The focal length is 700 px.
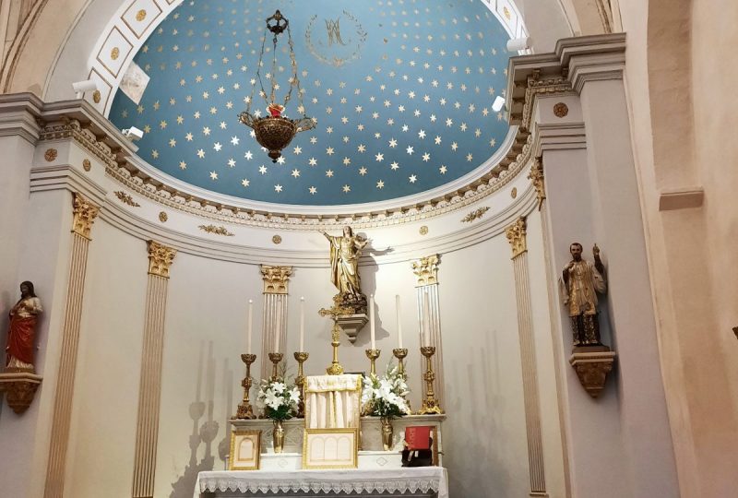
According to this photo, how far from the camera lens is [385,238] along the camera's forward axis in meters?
11.4

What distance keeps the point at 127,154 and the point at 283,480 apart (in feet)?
15.0

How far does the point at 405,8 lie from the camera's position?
10312 mm

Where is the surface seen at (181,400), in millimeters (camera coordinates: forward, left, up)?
(9875, 2660, -2150)

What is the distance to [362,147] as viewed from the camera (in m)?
11.4

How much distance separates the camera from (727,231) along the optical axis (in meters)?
5.38

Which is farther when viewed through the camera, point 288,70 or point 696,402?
point 288,70

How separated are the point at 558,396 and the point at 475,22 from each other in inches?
216

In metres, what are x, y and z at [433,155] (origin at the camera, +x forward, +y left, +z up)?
(11.11, -1.02, 1.49)

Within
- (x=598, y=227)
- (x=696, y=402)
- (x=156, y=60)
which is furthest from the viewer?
(x=156, y=60)

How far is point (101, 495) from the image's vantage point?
27.3 feet

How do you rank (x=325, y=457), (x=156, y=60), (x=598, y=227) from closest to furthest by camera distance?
(x=598, y=227)
(x=325, y=457)
(x=156, y=60)

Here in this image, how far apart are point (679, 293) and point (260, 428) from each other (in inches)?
206

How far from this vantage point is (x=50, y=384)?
7230mm

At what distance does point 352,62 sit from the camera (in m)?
10.9

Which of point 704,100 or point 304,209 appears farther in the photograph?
point 304,209

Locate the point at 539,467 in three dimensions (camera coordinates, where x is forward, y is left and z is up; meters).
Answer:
(8.48, -2.07, -2.66)

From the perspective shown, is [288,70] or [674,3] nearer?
[674,3]

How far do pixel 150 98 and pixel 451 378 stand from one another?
19.8ft

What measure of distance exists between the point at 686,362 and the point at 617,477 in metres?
1.20

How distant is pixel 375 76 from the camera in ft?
35.9

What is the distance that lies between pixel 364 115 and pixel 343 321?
332 centimetres

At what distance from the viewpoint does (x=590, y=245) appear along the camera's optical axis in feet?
21.5
